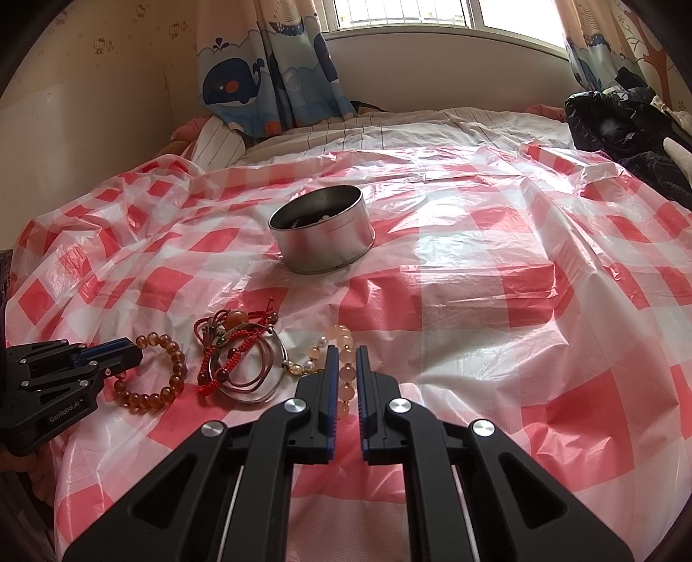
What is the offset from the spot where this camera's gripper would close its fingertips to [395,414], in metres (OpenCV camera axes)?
(0.013, -0.001, -0.060)

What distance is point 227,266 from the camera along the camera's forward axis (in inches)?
10.32

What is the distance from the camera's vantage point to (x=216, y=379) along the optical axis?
0.151 metres

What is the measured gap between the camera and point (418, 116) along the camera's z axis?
713 mm

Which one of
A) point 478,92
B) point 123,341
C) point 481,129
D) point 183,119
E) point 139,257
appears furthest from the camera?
point 183,119

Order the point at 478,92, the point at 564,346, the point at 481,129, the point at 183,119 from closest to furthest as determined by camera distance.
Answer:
1. the point at 564,346
2. the point at 481,129
3. the point at 478,92
4. the point at 183,119

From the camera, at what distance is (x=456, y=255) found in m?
0.196

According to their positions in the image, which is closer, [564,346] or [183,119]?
[564,346]

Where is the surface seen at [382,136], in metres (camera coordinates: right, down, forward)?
(0.091, -0.403, 0.615)

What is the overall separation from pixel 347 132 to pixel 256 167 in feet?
1.051

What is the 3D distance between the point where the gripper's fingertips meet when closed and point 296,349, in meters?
0.052

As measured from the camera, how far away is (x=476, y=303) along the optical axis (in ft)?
0.516

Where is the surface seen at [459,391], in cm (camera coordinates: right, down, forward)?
(5.9, 5.3, 12.4)

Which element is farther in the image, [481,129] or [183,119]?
[183,119]

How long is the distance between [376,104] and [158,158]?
0.796 meters

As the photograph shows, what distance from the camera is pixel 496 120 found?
62.0cm

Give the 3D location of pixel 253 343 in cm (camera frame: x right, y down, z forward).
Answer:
(-6.6, 3.8, 17.7)

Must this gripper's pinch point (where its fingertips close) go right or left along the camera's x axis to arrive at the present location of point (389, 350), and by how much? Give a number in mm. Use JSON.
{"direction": "right", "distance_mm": 24}

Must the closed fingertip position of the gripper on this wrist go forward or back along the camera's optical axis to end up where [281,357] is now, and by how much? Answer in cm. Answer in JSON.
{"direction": "forward", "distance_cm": 3.5}

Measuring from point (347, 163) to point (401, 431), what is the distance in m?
0.497

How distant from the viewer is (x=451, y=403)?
120mm

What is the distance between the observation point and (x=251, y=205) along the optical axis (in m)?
0.364

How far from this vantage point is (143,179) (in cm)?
47.9

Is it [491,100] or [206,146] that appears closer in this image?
[206,146]

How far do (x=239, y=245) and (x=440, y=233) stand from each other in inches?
8.96

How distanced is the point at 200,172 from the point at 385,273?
623 mm

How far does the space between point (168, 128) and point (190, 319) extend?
1.250m
